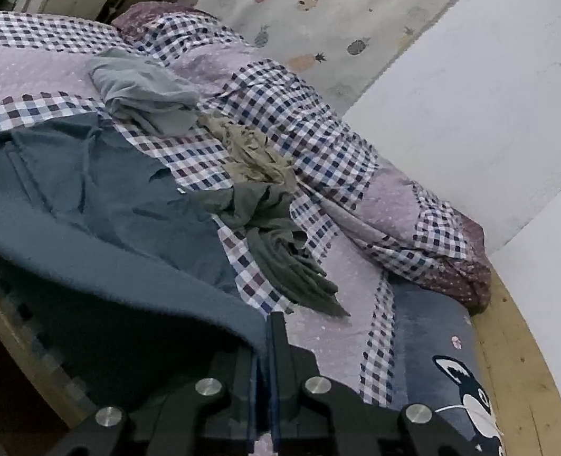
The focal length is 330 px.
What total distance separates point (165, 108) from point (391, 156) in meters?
1.125

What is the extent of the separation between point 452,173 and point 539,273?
2.125 feet

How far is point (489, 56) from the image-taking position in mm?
1192

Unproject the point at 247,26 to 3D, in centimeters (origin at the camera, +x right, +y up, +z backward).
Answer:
(-16.3, 108.0, -149.6)

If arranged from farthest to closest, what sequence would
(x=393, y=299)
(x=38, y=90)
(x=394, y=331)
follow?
1. (x=393, y=299)
2. (x=394, y=331)
3. (x=38, y=90)

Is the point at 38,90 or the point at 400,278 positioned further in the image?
the point at 400,278

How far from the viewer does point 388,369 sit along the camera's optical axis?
0.806 m

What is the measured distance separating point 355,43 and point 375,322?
1273 mm

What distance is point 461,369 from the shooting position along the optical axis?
0.732m

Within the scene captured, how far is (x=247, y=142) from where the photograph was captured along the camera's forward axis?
1.002m

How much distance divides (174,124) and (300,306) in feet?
1.842

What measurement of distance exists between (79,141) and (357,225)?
36.14 inches

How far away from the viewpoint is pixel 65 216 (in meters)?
0.389

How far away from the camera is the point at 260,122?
112.7cm

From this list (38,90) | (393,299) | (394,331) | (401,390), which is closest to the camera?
(38,90)

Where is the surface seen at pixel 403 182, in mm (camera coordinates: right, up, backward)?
(512, 189, -1271)

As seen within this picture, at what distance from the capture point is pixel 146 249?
0.472 metres

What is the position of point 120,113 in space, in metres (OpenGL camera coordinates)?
(-0.376, 0.274, -0.669)

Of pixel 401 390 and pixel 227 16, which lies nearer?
pixel 401 390

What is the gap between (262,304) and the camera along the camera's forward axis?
64.3cm

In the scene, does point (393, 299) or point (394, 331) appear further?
point (393, 299)

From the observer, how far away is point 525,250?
4.097ft

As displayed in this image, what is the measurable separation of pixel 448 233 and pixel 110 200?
3.702ft
